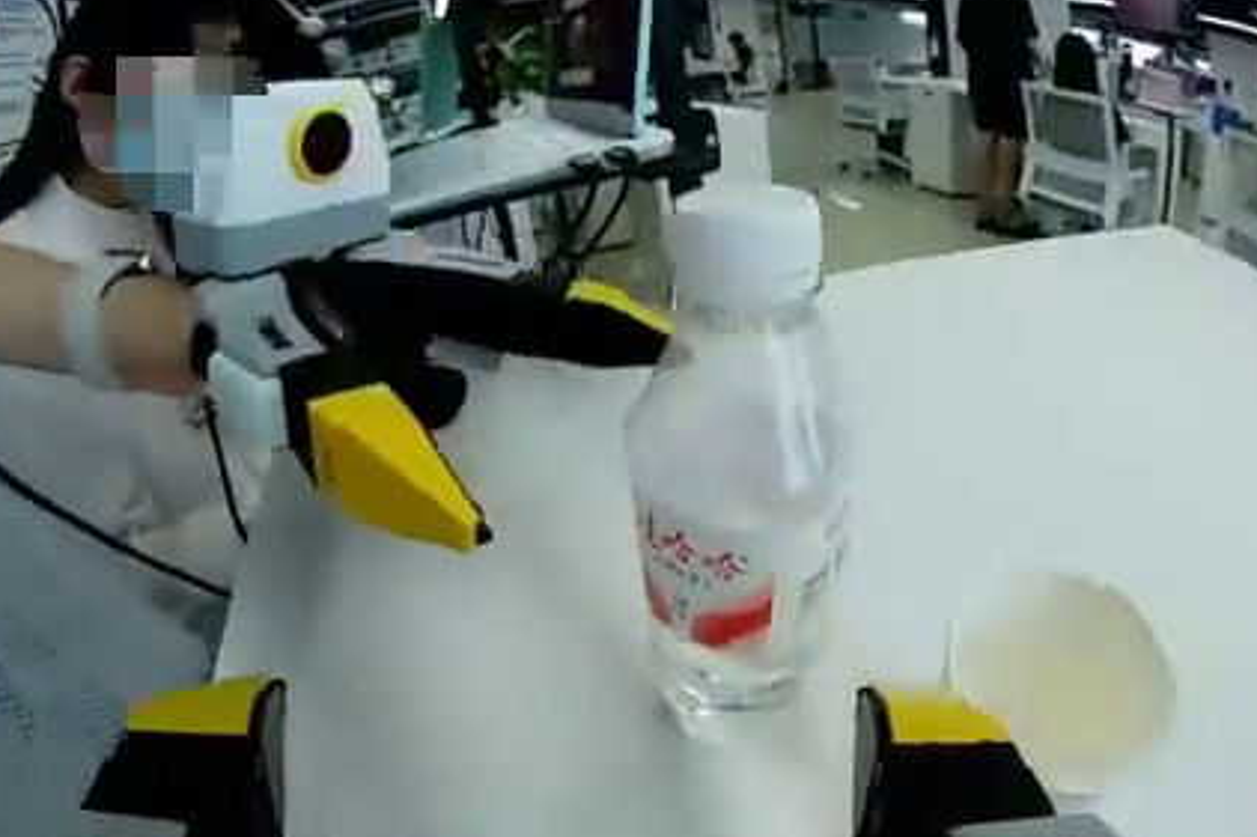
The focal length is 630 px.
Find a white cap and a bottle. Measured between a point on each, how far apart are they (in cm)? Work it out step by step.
White cap: pixel (743, 242), depth ~ 11.2 cm
Bottle: pixel (734, 433), depth ~ 13.0 cm
Gap in the image plane ~ 3.6 cm
Depth gap = 13.0 - 11.2 = 1.8 cm
Straight-line distance = sqrt(gap in the image plane**2 + depth gap**2) = sqrt(3.6**2 + 1.8**2) = 4.0 cm
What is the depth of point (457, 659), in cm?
24.8
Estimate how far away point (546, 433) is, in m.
0.387
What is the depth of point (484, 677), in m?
0.238
